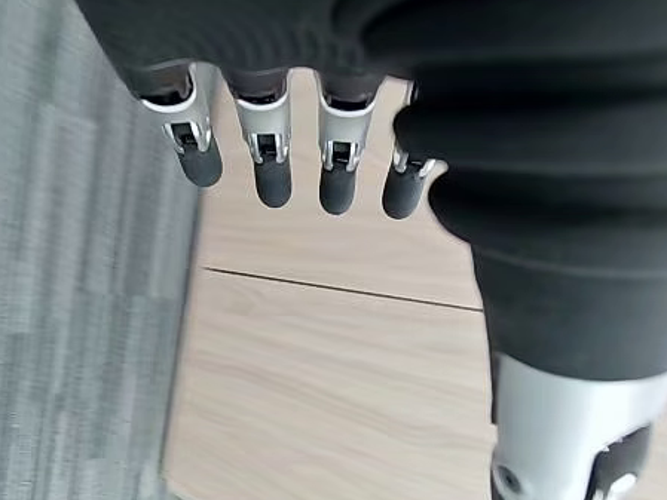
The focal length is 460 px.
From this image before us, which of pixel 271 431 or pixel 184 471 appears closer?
pixel 271 431

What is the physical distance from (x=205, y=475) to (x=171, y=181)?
51.0cm

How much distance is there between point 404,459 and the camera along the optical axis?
54.6cm

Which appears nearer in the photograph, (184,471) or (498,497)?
(498,497)

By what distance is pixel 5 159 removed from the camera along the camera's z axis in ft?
1.956

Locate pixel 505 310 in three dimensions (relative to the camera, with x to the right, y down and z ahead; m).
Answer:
(0.026, 0.009, 0.071)

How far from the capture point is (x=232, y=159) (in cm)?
80.8

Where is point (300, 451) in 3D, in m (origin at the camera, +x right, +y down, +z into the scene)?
(-0.046, 0.291, 0.636)

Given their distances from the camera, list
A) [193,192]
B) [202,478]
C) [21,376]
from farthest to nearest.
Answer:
1. [193,192]
2. [202,478]
3. [21,376]

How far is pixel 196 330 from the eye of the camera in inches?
31.62

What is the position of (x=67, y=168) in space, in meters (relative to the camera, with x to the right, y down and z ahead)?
(-0.377, -0.115, 0.662)

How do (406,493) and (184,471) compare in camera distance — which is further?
(184,471)

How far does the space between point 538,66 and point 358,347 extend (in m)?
0.575

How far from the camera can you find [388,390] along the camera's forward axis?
0.574m

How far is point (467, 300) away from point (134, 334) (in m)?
0.545

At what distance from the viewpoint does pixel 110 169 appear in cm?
71.5

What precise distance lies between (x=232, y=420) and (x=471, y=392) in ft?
1.309

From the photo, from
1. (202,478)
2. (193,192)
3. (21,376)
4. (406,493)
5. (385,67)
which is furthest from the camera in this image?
(193,192)

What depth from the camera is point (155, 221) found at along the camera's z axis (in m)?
0.785

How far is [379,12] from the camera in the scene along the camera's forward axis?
0.064 metres

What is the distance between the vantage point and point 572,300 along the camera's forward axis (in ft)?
0.206

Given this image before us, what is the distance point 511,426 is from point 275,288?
64.5cm

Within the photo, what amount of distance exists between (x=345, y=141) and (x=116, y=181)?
670mm
